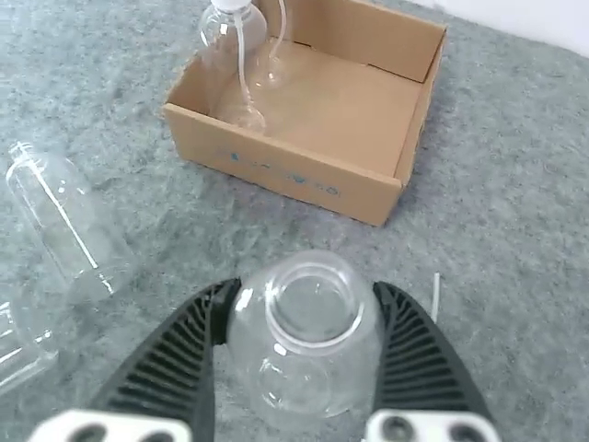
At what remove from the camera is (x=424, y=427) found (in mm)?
75

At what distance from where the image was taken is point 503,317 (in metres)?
0.26

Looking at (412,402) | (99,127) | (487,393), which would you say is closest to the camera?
(412,402)

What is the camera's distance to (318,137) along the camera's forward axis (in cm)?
31.5

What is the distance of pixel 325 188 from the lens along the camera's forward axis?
0.27 m

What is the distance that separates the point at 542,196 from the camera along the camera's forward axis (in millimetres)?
306

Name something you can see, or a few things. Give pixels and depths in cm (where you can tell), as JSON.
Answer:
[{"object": "clear open-necked bottle", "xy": [304, 341]}, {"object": "box", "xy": [340, 100], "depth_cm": 33.5}]

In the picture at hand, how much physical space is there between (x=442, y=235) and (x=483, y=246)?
0.093ft

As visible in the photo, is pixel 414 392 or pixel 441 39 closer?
pixel 414 392

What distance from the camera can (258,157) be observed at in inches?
10.46

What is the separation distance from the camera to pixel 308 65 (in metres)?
0.35

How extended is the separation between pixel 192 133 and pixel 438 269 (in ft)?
0.60

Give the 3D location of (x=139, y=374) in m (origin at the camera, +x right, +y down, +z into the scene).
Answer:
(-0.035, 0.033, 0.090)

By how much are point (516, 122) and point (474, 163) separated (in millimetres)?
61

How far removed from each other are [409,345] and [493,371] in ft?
0.58

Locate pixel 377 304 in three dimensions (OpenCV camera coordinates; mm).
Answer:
(21, 23, 118)

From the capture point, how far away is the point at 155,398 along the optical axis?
3.38 inches

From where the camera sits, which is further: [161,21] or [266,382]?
[161,21]
